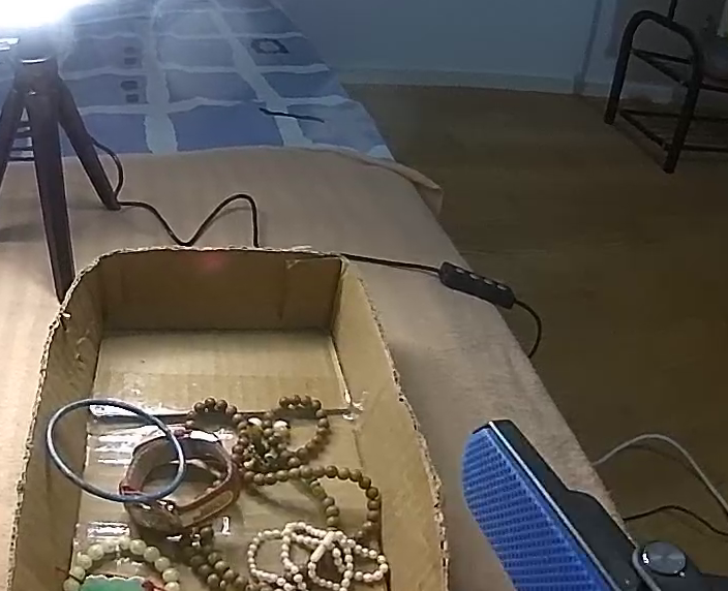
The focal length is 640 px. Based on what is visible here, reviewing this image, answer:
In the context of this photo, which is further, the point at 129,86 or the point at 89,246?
the point at 129,86

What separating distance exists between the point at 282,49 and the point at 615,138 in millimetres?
1207

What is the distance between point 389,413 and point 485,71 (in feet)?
6.001

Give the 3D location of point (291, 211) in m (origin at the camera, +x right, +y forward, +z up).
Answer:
(-0.066, 0.571, 0.076)

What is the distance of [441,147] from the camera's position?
1.565 m

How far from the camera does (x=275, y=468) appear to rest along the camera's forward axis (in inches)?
13.43

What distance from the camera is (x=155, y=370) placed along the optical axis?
0.382 m

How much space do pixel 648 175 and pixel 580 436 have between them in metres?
1.028

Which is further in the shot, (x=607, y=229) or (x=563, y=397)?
(x=607, y=229)

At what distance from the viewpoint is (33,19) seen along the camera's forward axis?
360 mm

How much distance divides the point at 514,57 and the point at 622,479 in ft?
4.997

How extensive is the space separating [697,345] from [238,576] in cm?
106.3

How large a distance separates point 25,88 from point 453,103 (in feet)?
5.207

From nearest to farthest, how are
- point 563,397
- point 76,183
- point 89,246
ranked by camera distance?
1. point 89,246
2. point 76,183
3. point 563,397

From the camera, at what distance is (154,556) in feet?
0.914

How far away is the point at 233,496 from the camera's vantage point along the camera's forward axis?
0.992 feet

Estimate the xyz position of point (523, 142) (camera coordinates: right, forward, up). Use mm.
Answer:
(453, 1681, 402)

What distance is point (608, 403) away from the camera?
937 millimetres

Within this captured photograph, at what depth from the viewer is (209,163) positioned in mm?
620

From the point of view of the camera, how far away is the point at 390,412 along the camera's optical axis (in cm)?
33.6

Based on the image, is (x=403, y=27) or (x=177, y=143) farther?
(x=403, y=27)

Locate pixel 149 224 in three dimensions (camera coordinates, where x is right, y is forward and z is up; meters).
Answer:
(-0.183, 0.521, 0.060)

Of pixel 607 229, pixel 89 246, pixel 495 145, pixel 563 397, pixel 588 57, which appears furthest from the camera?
pixel 588 57
